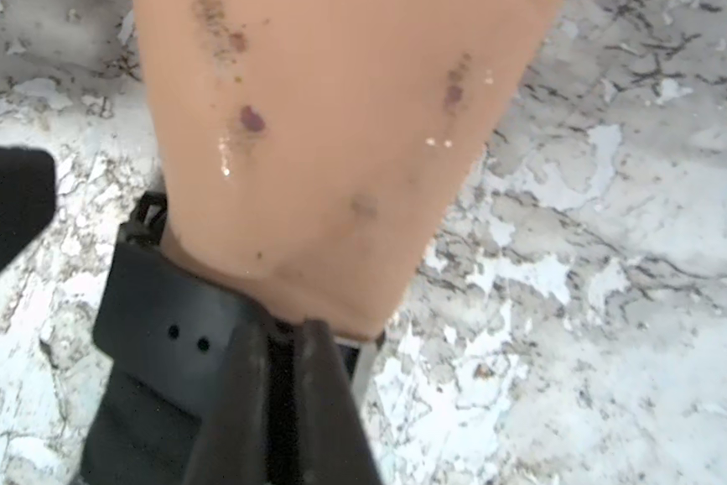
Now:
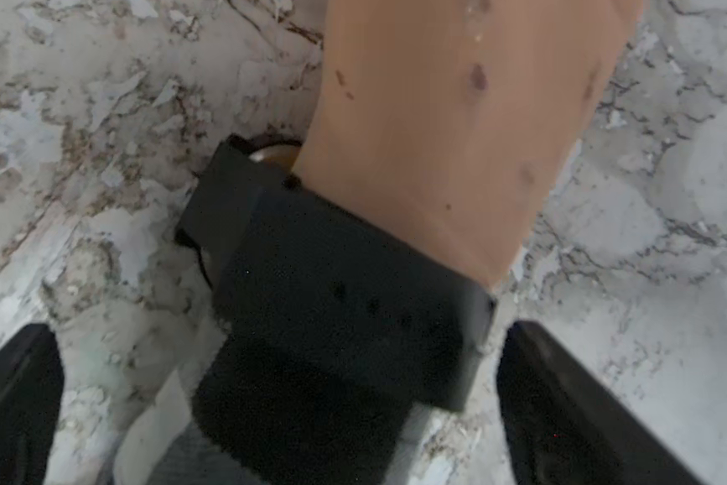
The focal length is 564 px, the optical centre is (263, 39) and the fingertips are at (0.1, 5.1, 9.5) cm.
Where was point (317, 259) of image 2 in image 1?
[148, 305]
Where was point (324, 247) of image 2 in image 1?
[152, 293]
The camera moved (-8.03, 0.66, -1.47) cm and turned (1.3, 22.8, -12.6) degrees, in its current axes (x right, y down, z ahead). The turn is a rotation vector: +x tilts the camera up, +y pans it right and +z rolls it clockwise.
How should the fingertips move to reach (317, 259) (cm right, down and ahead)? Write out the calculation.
Same point in image 1: (148, 305)
Lens distortion: small
Without the rotation = (148, 305) rotated by (-1.3, -22.8, 12.6) degrees = (-200, 313)
Parallax in x = -200 − 317 = -517 px
Pixels from centre = -200 − 263 = -463 px
Depth = (focal length × move right − pixels from centre × move ahead) ÷ parallax = (564 × (-8.03) − (-463) × (-1.47)) ÷ (-517) = (-4528.92 − 680.61) ÷ (-517) = -5209.53 ÷ (-517) = 10.1 cm
Right of the camera ≈ 1.0 cm
Down from the camera ≈ 3.7 cm
Offset = (right, down, depth) − fingertips = (1.0, 3.7, 10.1) − (0.1, 5.1, 9.5) = (0.9, -1.4, 0.6) cm
Between the fingers? maybe
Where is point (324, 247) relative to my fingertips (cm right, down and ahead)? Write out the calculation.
Same point in image 1: (152, 293)
Lens distortion: small
Without the rotation = (152, 293) rotated by (-1.3, -22.8, 12.6) degrees = (-190, 298)
Parallax in x = -190 − 324 = -514 px
Pixels from centre = -190 − 263 = -453 px
Depth = (focal length × move right − pixels from centre × move ahead) ÷ parallax = (564 × (-8.03) − (-453) × (-1.47)) ÷ (-514) = (-4528.92 − 665.91) ÷ (-514) = -5194.83 ÷ (-514) = 10.1 cm
Right of the camera ≈ 1.1 cm
Down from the camera ≈ 3.5 cm
Offset = (right, down, depth) − fingertips = (1.1, 3.5, 10.1) − (0.1, 5.1, 9.5) = (1.0, -1.6, 0.6) cm
Between the fingers? maybe
